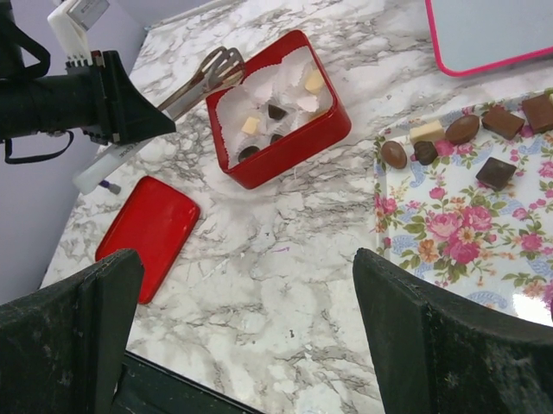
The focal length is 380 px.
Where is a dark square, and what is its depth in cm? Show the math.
Location: (495, 172)
Endpoints: (488, 186), (502, 162)
Apparent span = √((502 - 488)² + (186 - 162)²) = 28 px
True span ≈ 2.8 cm
Distance from the camera = focal length × true span / apparent span = 380 × 2.8 / 28 = 38.0 cm
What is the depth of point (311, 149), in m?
0.51
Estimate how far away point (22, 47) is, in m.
0.34
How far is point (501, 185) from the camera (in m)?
0.36
